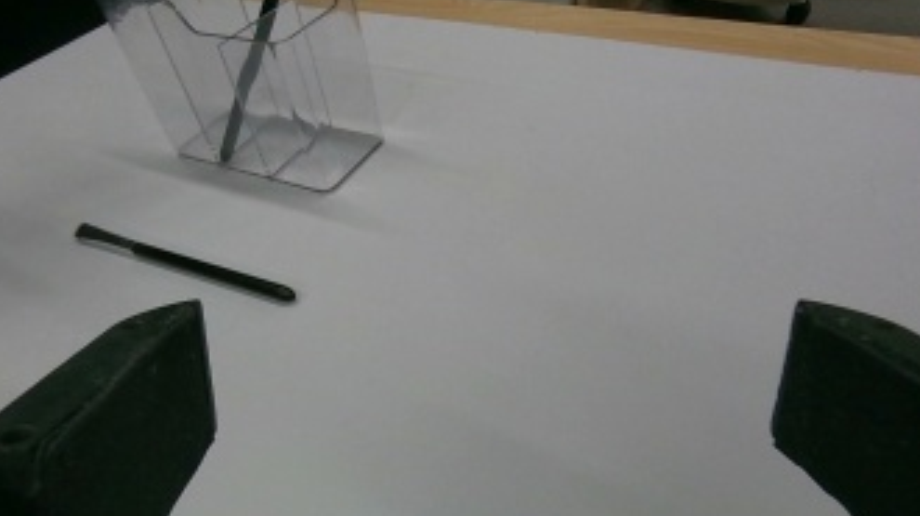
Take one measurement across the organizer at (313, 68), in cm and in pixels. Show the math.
True span ~ 13.3 cm
Edge pixels: (135, 71), (369, 71)
Apparent span = 369 - 135 = 234 px
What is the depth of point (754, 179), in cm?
29.2
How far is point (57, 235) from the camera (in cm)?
33.5
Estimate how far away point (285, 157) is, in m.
0.324
